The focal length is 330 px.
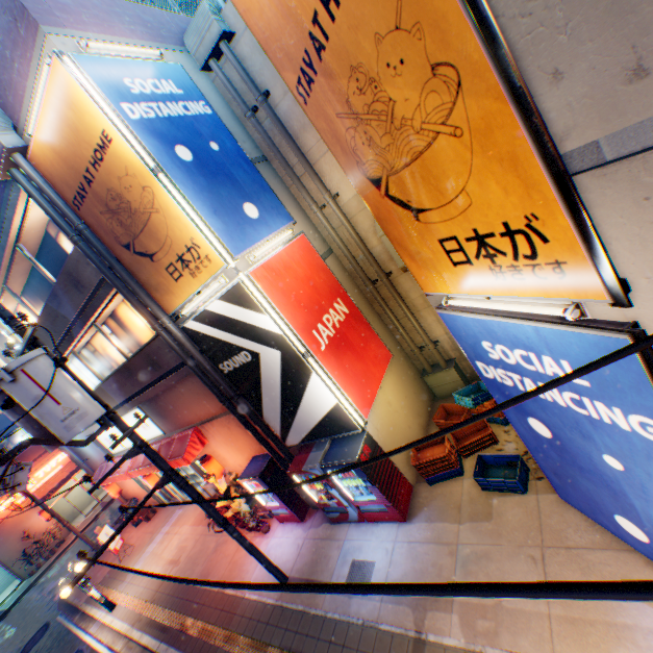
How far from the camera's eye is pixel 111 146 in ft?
20.0

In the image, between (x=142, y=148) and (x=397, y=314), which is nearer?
(x=142, y=148)

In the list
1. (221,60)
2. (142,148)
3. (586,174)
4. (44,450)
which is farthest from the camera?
(44,450)

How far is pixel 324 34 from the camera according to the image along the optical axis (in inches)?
117

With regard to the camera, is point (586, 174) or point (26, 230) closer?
point (586, 174)

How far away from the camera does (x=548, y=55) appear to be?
1903 mm

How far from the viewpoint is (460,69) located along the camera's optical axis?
2146 millimetres

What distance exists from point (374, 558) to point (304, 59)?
901cm

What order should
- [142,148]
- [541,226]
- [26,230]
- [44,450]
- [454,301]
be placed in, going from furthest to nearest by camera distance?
[44,450]
[26,230]
[142,148]
[454,301]
[541,226]

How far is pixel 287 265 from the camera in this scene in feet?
25.8

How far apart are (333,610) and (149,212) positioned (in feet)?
29.7

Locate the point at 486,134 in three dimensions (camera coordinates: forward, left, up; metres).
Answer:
(2.31, -1.11, 1.33)

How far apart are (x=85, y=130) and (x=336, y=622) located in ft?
35.2

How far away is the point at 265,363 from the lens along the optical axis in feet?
25.3

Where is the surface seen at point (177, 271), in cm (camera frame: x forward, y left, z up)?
(720, 321, 119)

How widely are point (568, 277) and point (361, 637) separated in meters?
7.36

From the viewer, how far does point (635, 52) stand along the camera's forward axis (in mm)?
1606

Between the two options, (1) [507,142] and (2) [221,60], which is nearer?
(1) [507,142]

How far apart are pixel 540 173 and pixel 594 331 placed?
1394 mm

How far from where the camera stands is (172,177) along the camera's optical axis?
634 cm

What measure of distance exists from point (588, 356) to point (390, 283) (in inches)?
254

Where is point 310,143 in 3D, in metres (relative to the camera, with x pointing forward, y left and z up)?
(8.35, 0.39, 4.59)

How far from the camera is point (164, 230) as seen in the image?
672cm
